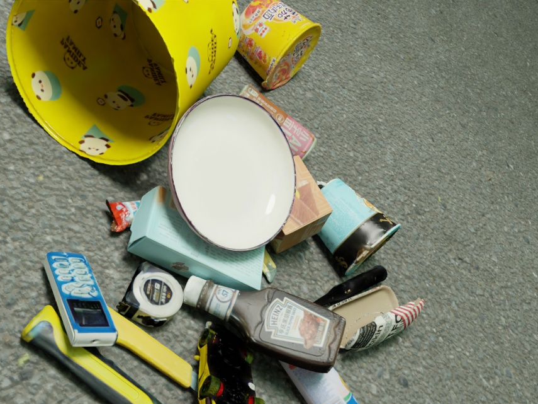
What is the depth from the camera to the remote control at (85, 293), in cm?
61.3
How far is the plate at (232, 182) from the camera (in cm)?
71.1
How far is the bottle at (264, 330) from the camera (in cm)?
69.4
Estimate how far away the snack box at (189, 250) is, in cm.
72.3
